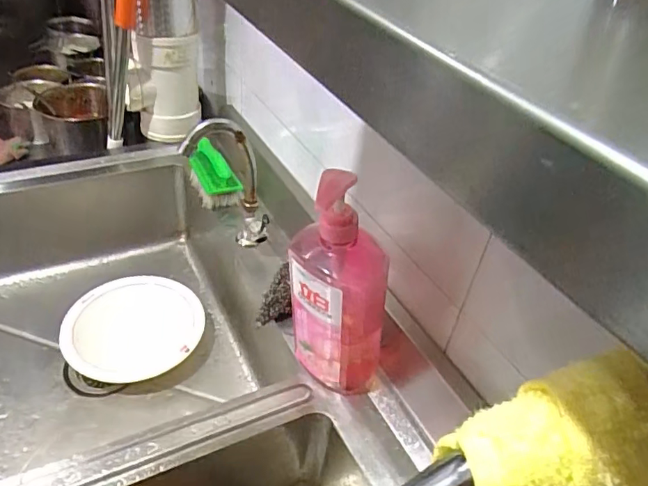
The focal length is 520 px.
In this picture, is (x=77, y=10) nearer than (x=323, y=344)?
No

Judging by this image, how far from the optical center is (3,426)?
0.690 metres

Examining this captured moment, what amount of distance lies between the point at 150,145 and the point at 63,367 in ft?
1.355

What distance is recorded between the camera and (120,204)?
971 millimetres

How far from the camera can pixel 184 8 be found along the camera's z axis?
0.811 metres

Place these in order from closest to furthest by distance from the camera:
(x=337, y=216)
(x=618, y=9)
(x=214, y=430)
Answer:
(x=618, y=9), (x=337, y=216), (x=214, y=430)

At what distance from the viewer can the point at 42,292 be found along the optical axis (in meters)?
0.892

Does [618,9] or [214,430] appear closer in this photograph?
[618,9]

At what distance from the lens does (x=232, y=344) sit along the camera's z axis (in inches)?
32.97

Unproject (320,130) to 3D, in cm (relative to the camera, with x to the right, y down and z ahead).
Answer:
(-0.8, -23.5, 108.9)

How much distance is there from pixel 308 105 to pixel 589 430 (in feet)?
3.098

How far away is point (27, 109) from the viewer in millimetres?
1033

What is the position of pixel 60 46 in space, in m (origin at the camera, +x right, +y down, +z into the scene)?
(-0.696, -0.518, 1.345)

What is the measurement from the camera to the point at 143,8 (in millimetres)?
818

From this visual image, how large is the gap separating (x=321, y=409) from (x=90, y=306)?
0.454 meters

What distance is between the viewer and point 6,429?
2.253 ft

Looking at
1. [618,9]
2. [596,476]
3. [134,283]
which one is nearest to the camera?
[596,476]

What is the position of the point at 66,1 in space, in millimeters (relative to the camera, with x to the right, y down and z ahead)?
(-887, -832, 1755)

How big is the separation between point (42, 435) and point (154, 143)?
0.515 metres

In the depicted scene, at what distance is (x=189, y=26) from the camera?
2.692ft

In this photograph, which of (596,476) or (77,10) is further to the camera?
(77,10)

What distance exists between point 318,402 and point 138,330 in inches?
14.20

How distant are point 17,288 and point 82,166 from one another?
0.795 feet
